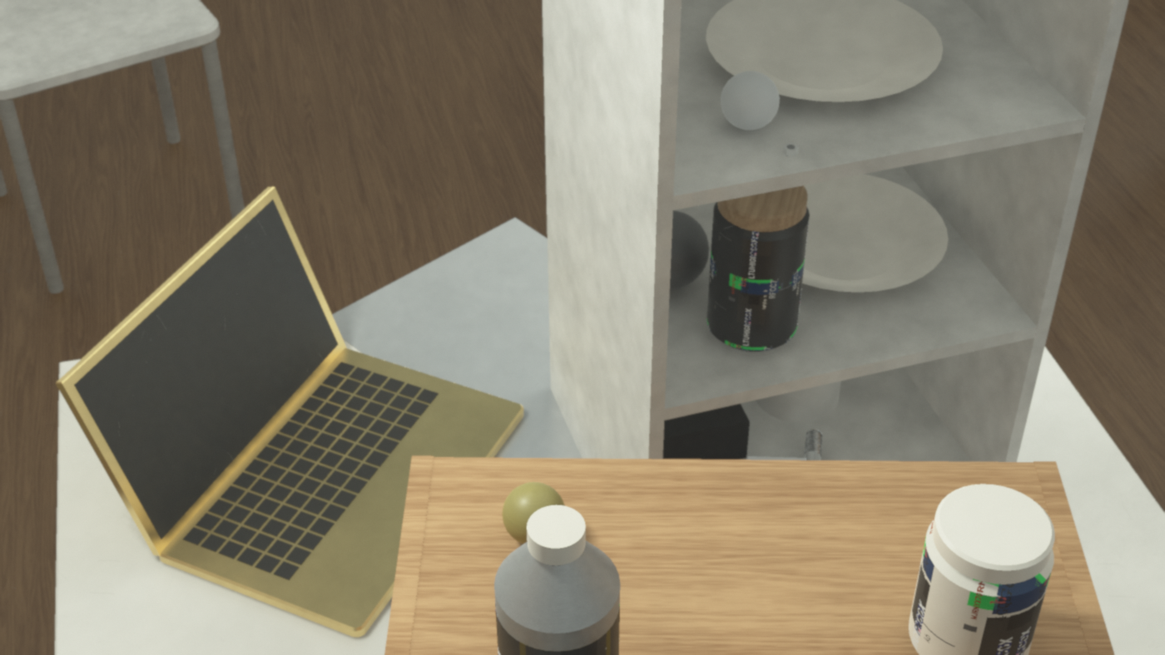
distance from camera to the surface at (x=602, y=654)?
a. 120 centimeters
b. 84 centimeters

b.

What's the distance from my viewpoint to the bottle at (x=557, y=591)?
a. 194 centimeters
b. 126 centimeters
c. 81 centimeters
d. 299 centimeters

c.

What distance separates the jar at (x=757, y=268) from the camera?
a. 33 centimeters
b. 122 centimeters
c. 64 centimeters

b.

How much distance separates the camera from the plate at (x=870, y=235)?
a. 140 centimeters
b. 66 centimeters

a.

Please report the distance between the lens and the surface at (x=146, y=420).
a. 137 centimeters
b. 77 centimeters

a.

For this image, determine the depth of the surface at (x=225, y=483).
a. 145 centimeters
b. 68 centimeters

a.

